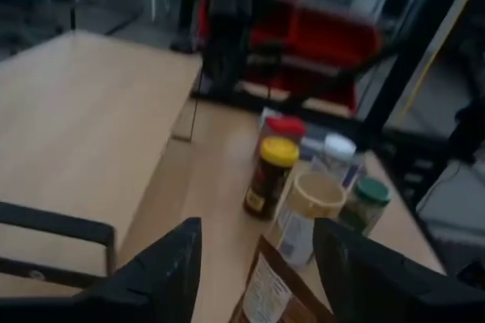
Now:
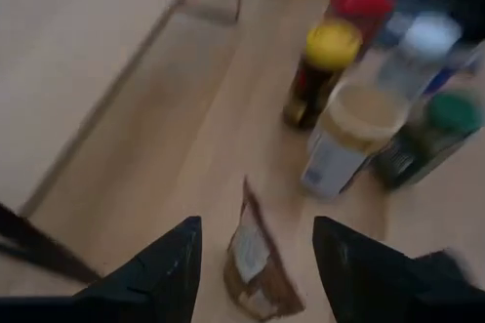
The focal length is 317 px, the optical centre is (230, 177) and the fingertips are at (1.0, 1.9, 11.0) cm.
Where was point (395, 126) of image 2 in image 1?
[342, 199]
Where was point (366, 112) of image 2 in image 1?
[320, 192]
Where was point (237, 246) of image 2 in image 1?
[248, 307]
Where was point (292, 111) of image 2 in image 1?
[252, 203]
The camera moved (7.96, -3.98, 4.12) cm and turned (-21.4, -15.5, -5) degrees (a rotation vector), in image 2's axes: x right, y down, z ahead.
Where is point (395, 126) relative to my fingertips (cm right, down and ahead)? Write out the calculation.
Same point in image 1: (342, 199)
Lens distortion: small
Without the rotation = (342, 199) rotated by (21.4, 15.5, 5) degrees = (463, 87)
Shift in x = 463 - 395 = 68 px
Pixels from centre = 463 - 230 = 233 px
Depth = (focal length * move right - pixels from centre * move ahead) / shift = (317 * 7.96 - 233 * 4.12) / 68 = (2523.32 - 959.96) / 68 = 1563.36 / 68 = 23.0 cm
Right of the camera = (x - centre x) * depth / focal length = (395 - 230) * 23.0 / 317 = 12.0 cm
Down from the camera = (y - centre y) * depth / focal length = (126 - 177) * 23.0 / 317 = -3.7 cm
From the fingertips = (right, down, depth) - fingertips = (12.0, -3.7, 23.0) - (1.0, 1.9, 11.0) = (11.0, -5.6, 12.0) cm
Between the fingers? no
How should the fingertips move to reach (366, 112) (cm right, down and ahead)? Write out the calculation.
Same point in image 1: (320, 192)
Lens distortion: small
Without the rotation = (320, 192) rotated by (21.4, 15.5, 5) degrees = (436, 77)
Shift in x = 436 - 366 = 70 px
Pixels from centre = 436 - 230 = 206 px
Depth = (focal length * move right - pixels from centre * move ahead) / shift = (317 * 7.96 - 206 * 4.12) / 70 = (2523.32 - 848.72) / 70 = 1674.6 / 70 = 23.9 cm
Right of the camera = (x - centre x) * depth / focal length = (366 - 230) * 23.9 / 317 = 10.3 cm
Down from the camera = (y - centre y) * depth / focal length = (112 - 177) * 23.9 / 317 = -4.9 cm
From the fingertips = (right, down, depth) - fingertips = (10.3, -4.9, 23.9) - (1.0, 1.9, 11.0) = (9.3, -6.8, 12.9) cm
Between the fingers? no
